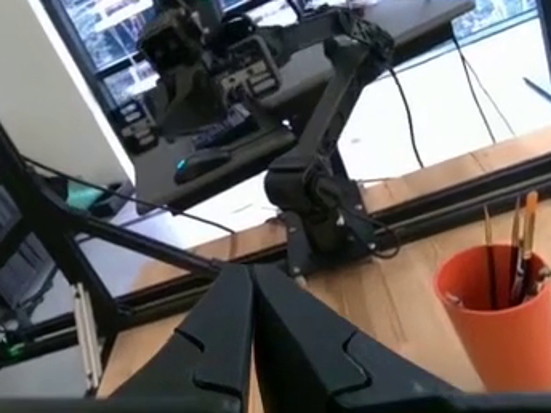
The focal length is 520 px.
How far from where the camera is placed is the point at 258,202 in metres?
0.991

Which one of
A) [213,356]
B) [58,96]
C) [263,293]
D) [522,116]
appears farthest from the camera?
[58,96]

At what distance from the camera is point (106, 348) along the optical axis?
0.776 m

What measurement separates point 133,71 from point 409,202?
10.820 ft

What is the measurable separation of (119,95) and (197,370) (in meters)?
3.944

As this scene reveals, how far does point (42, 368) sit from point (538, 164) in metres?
2.286

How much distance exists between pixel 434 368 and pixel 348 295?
161mm

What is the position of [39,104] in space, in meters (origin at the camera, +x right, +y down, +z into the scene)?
(-1.687, -0.727, 3.510)

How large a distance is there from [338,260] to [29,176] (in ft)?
1.430

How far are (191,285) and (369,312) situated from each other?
0.969 feet

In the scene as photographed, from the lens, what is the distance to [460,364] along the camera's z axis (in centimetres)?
53.6

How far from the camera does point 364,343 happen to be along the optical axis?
0.072m

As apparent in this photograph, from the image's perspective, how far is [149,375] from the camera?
0.060m

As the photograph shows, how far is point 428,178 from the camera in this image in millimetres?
843

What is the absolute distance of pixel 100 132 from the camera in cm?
364.5

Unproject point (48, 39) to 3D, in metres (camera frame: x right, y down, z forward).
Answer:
(-1.550, -1.148, 3.356)

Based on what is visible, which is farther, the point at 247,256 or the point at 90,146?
the point at 90,146

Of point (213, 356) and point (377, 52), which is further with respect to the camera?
point (377, 52)

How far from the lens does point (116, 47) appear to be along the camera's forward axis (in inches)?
141.23

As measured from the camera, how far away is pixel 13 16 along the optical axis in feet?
10.707

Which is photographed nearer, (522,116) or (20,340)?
(20,340)

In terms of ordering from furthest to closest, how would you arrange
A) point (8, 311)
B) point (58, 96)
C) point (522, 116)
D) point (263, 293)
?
point (58, 96), point (8, 311), point (522, 116), point (263, 293)

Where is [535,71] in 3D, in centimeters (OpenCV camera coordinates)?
(136.6, -72.1, 292.2)
